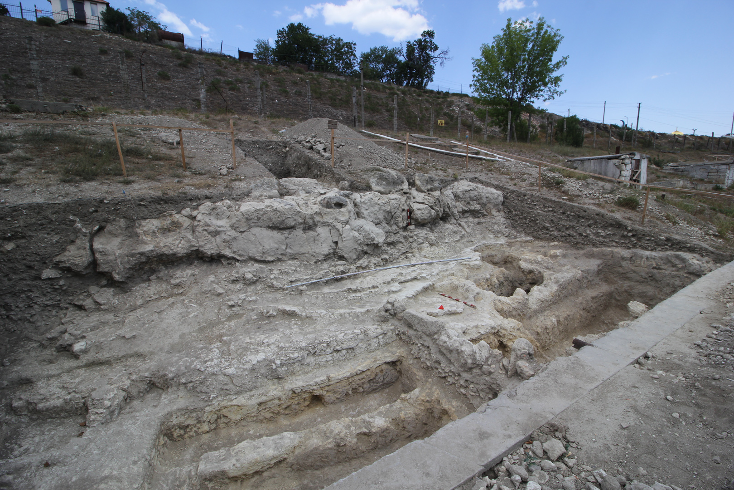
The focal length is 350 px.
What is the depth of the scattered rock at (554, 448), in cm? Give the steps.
Endpoints: (548, 440), (559, 456)
True size ≈ 17.8 cm
Size in the image = √((559 − 548)² + (456 − 440)²) = 19 px
Depth = focal length × true size / size in the image = 350 × 17.8 / 19 = 327.9 cm
